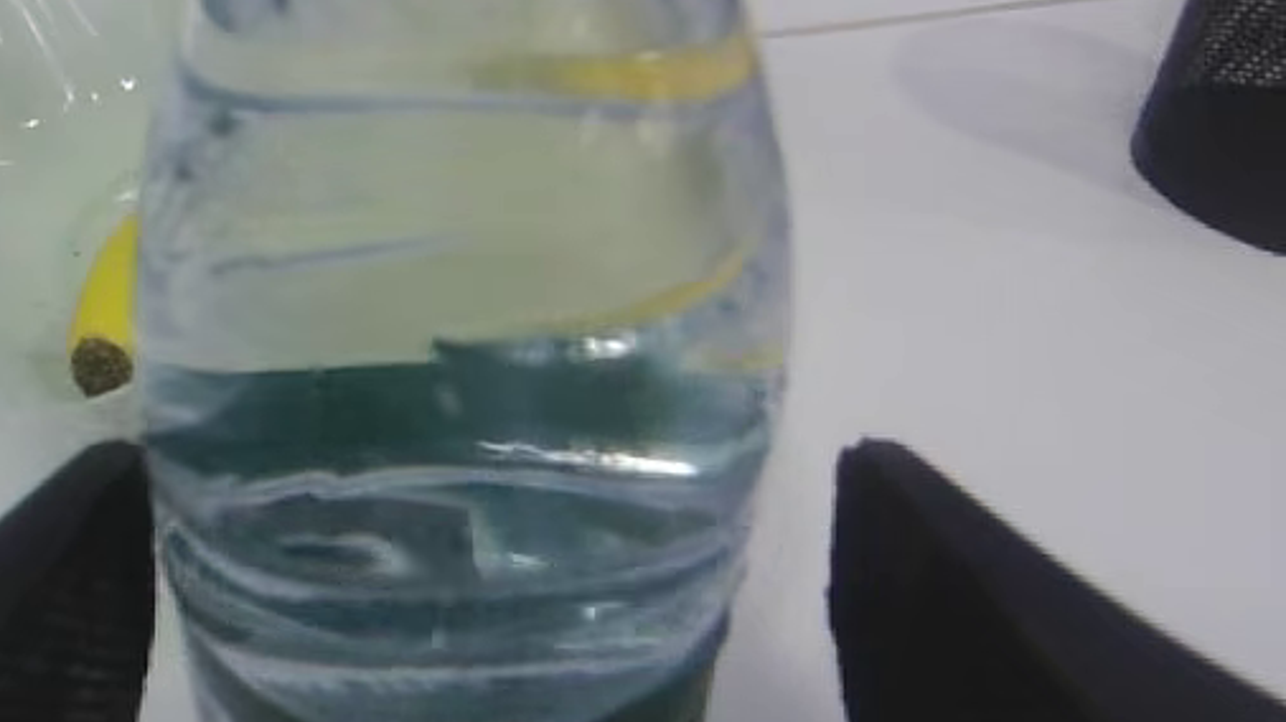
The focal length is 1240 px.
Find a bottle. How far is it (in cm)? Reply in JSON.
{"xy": [463, 242], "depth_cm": 29.7}
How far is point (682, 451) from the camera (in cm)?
24.8
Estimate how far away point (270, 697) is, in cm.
11.1
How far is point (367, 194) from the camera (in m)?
0.308
